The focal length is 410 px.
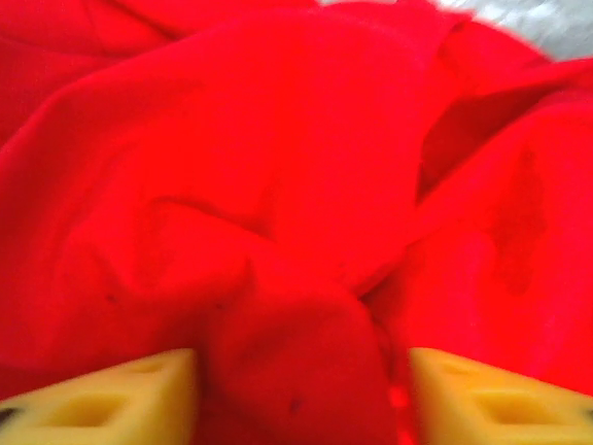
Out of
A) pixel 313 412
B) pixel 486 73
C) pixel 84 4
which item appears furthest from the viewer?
pixel 486 73

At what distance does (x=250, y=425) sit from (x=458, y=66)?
0.132 m

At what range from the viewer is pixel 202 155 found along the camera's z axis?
0.101 meters

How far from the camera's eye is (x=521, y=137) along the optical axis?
0.430 feet

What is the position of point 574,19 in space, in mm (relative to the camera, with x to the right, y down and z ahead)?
(127, -93, 181)

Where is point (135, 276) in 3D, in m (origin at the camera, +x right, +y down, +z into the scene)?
(-0.036, 0.012, 0.089)

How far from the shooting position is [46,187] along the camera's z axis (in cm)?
9.7

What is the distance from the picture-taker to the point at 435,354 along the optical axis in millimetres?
84

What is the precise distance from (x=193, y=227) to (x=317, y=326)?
0.119 feet

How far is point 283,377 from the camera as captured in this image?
89 millimetres

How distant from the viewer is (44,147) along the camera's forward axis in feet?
0.319

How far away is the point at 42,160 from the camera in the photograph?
0.097 meters

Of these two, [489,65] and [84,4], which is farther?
[489,65]

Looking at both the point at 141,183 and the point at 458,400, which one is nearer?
the point at 458,400

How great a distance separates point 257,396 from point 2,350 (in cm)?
5.6

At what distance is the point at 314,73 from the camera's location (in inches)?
3.85

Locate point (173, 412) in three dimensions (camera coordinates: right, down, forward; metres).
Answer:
(-0.023, 0.036, 0.076)

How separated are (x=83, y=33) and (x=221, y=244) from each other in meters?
0.079

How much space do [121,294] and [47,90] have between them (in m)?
0.068

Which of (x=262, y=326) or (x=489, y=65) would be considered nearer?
(x=262, y=326)

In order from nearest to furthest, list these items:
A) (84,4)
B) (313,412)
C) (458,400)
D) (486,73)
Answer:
1. (458,400)
2. (313,412)
3. (84,4)
4. (486,73)

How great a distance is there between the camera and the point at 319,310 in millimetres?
89

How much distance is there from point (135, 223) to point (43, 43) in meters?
0.065
